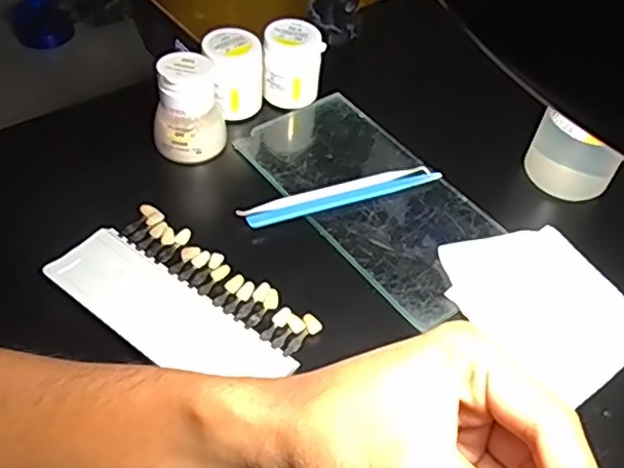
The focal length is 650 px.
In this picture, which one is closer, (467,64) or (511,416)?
(511,416)

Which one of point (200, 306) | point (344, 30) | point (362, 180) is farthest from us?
point (344, 30)

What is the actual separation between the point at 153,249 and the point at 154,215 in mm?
25

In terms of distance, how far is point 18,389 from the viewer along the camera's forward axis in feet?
0.820

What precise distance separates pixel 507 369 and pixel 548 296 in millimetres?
182

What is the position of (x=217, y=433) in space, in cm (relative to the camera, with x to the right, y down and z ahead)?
(-3.3, 6.9, 22.4)

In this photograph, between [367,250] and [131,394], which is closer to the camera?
[131,394]

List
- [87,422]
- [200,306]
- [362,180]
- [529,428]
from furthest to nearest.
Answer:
1. [362,180]
2. [200,306]
3. [87,422]
4. [529,428]

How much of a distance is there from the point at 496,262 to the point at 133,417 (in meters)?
0.248

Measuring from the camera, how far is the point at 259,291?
37.8cm

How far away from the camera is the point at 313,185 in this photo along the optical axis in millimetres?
440

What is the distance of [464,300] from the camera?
38.6 cm

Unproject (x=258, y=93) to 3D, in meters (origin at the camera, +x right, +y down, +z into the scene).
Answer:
(-0.040, -0.105, 0.485)

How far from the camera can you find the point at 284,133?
0.519 metres

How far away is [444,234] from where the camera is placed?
1.385 ft

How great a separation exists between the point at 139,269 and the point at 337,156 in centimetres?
16.3

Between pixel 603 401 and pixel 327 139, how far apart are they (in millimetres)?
254

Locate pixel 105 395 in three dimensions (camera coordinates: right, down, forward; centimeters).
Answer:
(-7.8, 6.1, 24.3)

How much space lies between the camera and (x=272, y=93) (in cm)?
48.6

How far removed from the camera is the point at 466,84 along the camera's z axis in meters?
0.597

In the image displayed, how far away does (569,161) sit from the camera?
0.445 metres

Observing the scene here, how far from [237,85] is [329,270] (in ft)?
0.535

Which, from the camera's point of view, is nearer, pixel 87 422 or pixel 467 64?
pixel 87 422
